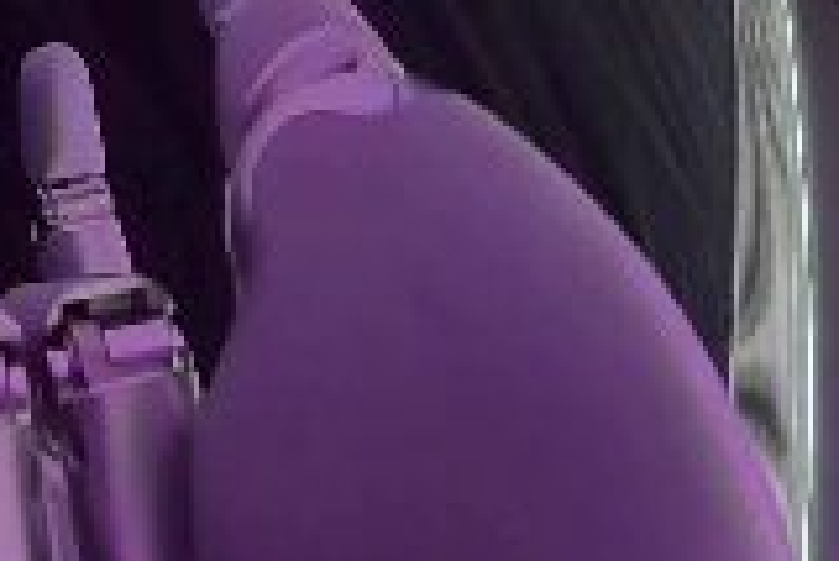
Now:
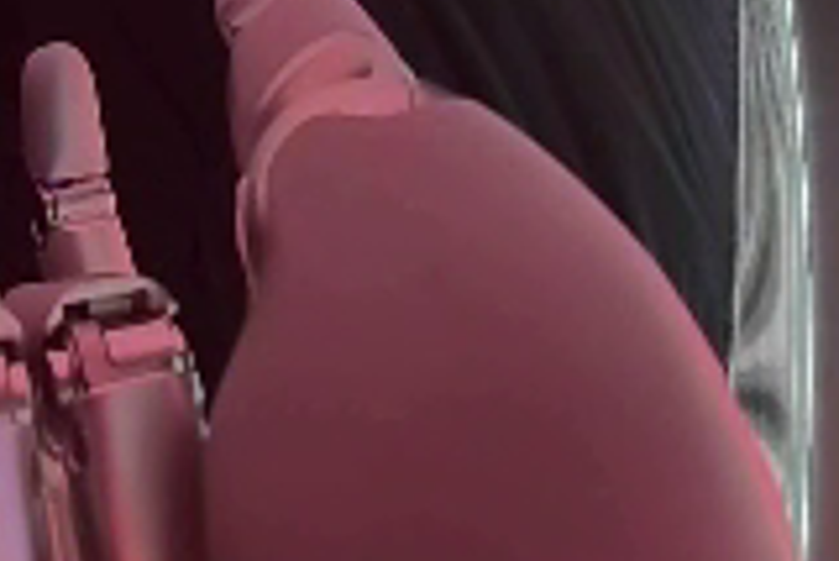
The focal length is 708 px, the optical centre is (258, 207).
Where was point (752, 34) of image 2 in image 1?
[747, 23]
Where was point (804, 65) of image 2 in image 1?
[800, 53]
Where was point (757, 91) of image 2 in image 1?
[754, 81]
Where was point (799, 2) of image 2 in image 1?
out of view
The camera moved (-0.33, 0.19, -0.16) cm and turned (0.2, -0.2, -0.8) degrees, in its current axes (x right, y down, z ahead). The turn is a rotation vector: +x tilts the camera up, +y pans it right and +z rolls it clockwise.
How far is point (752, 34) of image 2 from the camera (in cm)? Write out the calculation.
Match in image 1: (747, 23)
Lens distortion: too large to triangulate
Depth by eye ≈ 221.9 cm
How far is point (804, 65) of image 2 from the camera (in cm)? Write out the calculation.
Match in image 1: (800, 53)
Lens distortion: too large to triangulate
Depth by eye ≈ 194.3 cm
